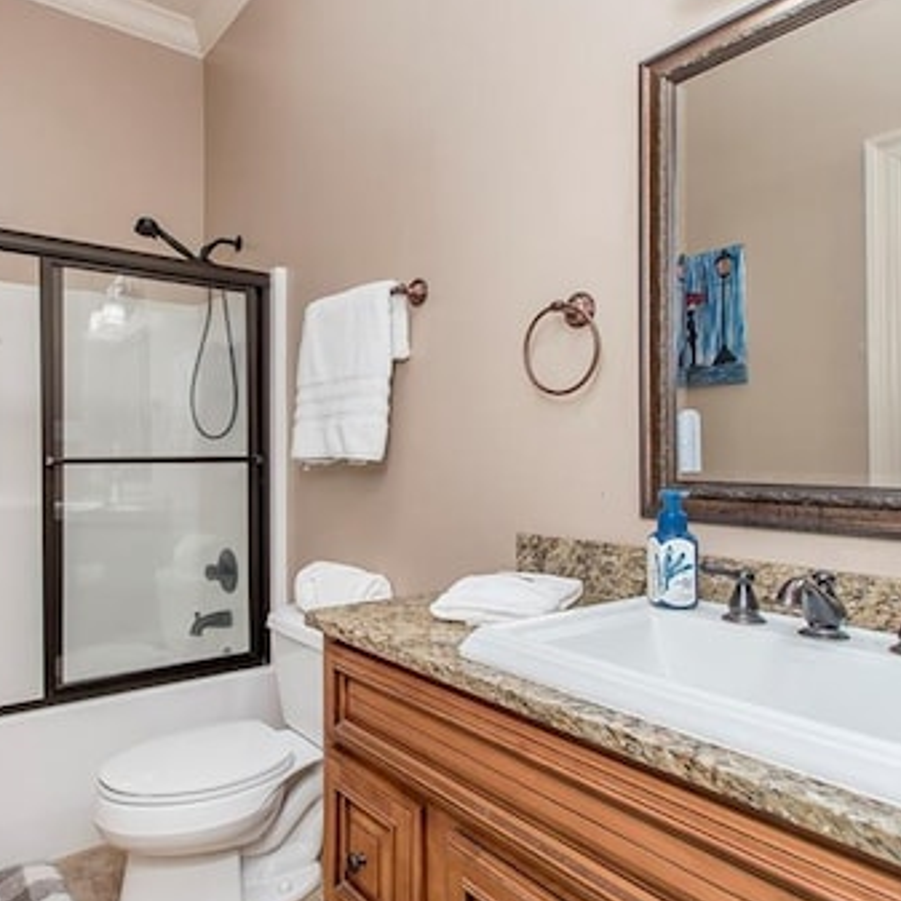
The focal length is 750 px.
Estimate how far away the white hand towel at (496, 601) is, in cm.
122.8
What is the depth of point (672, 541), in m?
1.170
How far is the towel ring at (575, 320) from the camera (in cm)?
141.9
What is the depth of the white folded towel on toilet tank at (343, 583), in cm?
195.8
